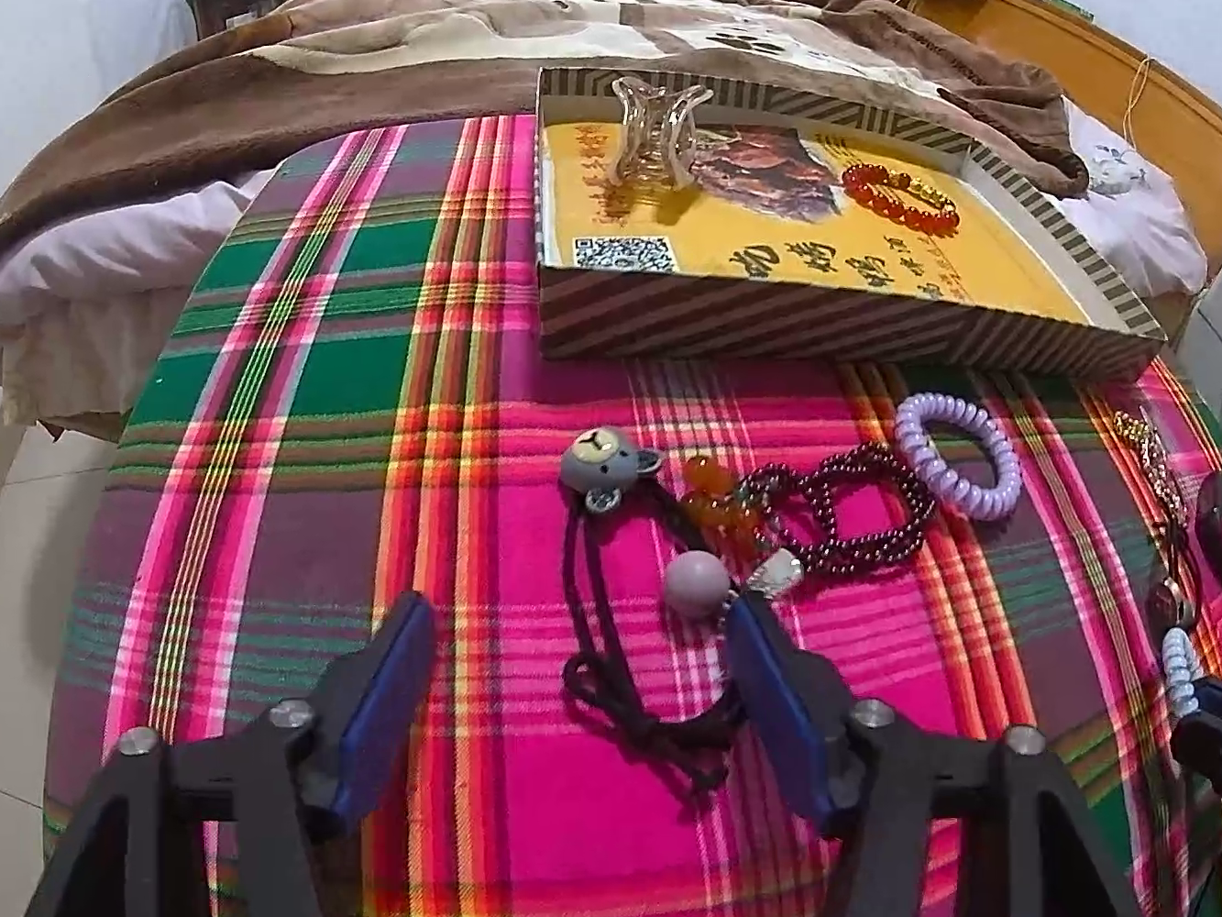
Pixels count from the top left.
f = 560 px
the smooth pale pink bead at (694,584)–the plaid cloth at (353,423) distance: 10.7 centimeters
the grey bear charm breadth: 1.9 centimeters
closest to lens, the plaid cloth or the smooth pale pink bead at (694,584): The smooth pale pink bead
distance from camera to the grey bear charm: 14.0 centimeters
